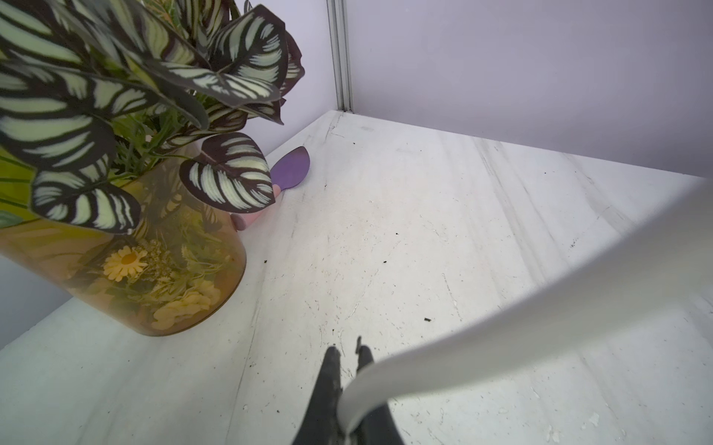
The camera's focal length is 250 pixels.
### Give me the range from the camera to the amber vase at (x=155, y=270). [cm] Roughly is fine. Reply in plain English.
22 centimetres, roughly.

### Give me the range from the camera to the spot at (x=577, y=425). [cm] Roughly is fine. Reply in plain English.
19 centimetres, roughly.

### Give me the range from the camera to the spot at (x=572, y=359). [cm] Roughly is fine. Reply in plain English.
22 centimetres, roughly.

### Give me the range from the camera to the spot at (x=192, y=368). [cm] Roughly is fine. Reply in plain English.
24 centimetres, roughly.

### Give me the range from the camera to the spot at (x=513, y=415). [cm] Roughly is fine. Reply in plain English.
20 centimetres, roughly.

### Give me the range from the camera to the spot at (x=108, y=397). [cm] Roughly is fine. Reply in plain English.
23 centimetres, roughly.

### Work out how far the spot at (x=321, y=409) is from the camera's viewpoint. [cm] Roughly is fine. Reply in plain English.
The spot at (x=321, y=409) sits about 6 centimetres away.

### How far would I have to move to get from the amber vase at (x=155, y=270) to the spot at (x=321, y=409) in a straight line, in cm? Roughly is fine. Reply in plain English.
roughly 22 centimetres

